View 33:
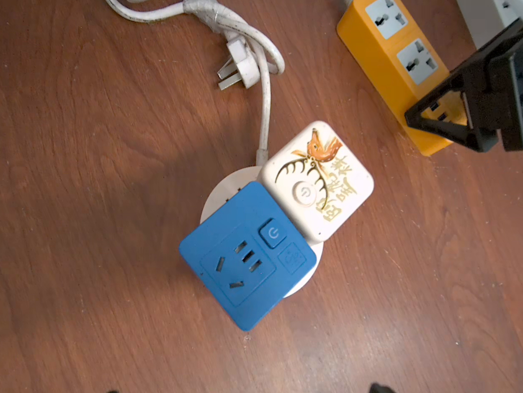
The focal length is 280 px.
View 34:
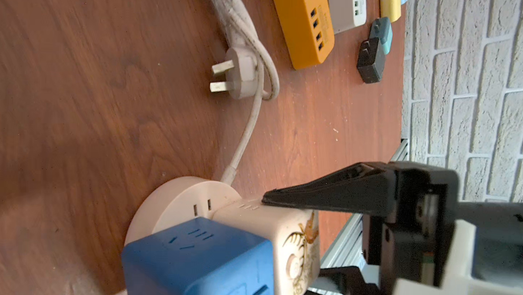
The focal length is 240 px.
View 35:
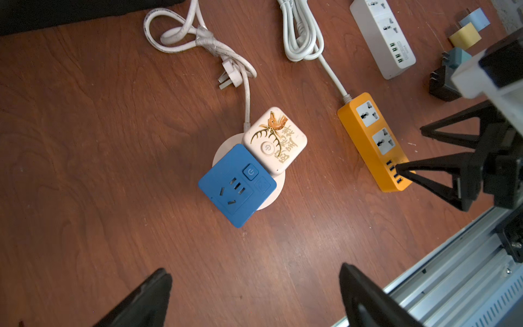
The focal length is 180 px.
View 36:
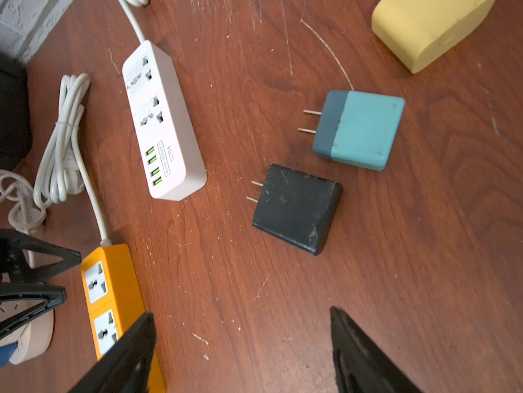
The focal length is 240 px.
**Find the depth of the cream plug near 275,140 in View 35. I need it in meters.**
Looks like 0.196 m.

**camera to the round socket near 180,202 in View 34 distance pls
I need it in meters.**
That's 0.157 m.

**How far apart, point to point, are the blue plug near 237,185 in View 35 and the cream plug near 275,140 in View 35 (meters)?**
It comes to 0.060 m.

